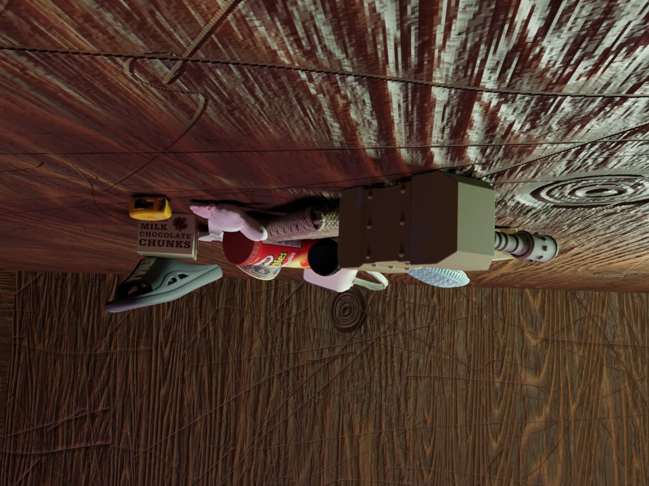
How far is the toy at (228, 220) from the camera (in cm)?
93.9
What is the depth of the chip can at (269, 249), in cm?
108.4
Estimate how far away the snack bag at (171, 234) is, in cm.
115.7
